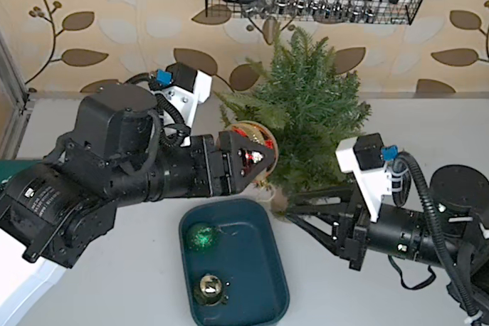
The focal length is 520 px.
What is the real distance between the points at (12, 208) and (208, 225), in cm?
56.4
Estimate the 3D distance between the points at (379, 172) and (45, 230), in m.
0.339
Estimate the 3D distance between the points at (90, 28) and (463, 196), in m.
0.871
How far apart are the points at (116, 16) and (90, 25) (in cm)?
6.5
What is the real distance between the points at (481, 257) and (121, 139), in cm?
38.1
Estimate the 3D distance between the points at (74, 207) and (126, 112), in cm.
9.1
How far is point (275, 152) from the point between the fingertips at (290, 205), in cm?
7.4
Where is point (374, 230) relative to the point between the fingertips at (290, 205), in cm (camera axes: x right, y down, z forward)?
8.8, 2.1, -6.2
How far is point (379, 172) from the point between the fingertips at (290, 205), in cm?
13.3
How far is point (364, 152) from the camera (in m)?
0.560
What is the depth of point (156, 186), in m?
0.523
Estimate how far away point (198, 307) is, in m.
0.893
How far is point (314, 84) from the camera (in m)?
0.746
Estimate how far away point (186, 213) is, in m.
0.964
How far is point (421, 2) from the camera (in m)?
0.868
